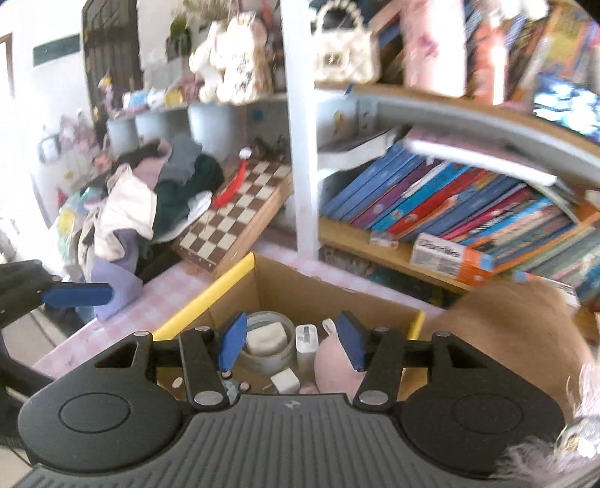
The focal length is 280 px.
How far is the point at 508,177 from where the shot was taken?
33.0cm

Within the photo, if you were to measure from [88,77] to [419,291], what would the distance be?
268.4 cm

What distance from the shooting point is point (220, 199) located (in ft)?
1.87

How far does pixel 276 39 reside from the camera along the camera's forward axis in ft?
1.50

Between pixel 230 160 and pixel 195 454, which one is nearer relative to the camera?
pixel 195 454

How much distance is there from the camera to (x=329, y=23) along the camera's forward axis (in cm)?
34.5

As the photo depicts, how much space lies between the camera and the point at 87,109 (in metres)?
1.71

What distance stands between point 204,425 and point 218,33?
1.884ft

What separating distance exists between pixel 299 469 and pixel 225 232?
0.50m

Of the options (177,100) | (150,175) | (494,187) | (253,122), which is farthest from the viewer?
(253,122)

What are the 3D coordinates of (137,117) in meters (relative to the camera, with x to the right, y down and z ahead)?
(-0.582, -0.506, 0.871)

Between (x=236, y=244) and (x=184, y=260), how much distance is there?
154 mm

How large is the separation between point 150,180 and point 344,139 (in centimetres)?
43.8

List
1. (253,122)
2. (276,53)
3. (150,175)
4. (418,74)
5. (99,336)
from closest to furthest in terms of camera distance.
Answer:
(418,74)
(99,336)
(276,53)
(150,175)
(253,122)

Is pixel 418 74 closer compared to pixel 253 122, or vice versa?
pixel 418 74

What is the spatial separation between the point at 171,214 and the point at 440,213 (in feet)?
1.74

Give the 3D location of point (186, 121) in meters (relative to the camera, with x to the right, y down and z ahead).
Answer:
(-0.436, -0.543, 1.040)

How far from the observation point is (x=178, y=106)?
70.6 cm

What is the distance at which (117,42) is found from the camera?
1.17 meters

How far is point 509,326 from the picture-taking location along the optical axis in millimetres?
215

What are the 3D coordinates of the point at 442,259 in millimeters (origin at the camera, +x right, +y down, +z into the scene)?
(255, 16, 420)

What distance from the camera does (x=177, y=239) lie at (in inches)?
21.83
